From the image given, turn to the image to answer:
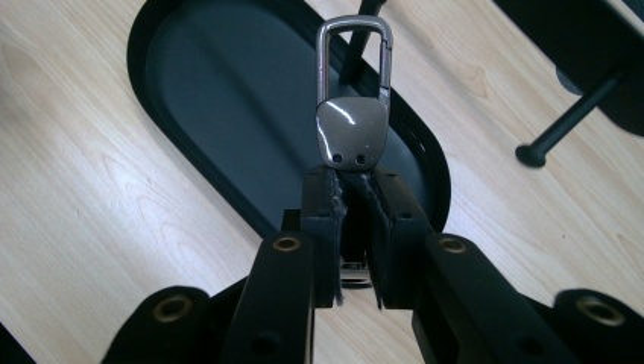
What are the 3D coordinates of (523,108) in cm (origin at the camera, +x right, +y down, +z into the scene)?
(18.7, -6.9, 30.2)

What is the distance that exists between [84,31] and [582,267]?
0.482m

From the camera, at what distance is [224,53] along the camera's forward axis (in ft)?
0.929

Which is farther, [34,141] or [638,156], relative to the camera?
[638,156]

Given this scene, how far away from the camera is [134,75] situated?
27.2 cm

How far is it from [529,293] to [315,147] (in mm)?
225

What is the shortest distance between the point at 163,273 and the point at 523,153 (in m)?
0.266

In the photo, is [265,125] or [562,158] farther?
[562,158]

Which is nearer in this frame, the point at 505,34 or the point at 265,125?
the point at 265,125

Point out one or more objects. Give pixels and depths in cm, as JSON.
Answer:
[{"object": "black tray", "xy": [190, 84], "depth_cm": 28.0}, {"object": "key fob", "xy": [351, 129], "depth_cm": 9.8}]

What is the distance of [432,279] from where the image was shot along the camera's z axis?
0.069 metres

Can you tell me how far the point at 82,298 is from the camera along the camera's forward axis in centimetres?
25.9

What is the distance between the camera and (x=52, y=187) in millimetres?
266

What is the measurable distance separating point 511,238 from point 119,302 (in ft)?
1.093

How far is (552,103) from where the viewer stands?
1.000 feet

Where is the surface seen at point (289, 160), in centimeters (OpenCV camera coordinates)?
(-2.6, -1.9, 27.9)

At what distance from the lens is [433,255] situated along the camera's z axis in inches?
2.78

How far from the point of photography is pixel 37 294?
10.15 inches
